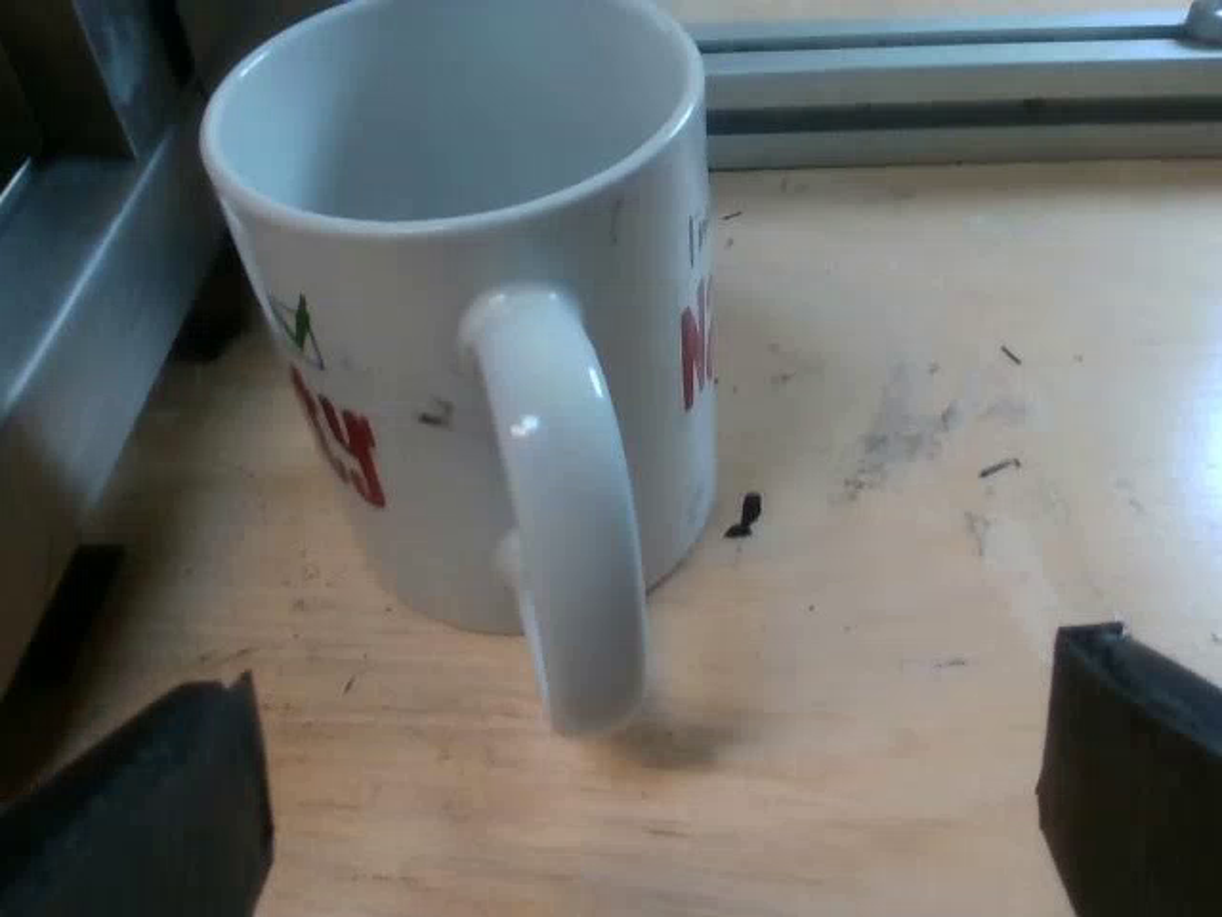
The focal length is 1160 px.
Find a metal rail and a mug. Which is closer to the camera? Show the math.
Metal rail: pixel (955, 86), depth ≈ 31.9 cm
Mug: pixel (459, 383), depth ≈ 18.5 cm
Comparison: 18.5 < 31.9
Closer to the camera: mug
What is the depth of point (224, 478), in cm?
27.0
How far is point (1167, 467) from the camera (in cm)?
25.1
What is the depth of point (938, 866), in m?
0.194
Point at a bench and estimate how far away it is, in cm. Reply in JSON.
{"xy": [917, 574], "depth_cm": 23.7}
